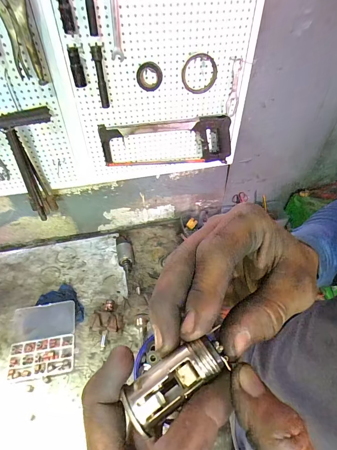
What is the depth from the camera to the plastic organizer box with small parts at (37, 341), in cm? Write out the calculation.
Opposite edges: (40, 305), (40, 379)
Real size across the line of sight: about 21.2 cm
Size in the image = 379 - 305 = 74 px
Focal length: about 270 px
Distance from the camera = focal length * real size / size in the image = 270 * 21.2 / 74 = 77.4 cm
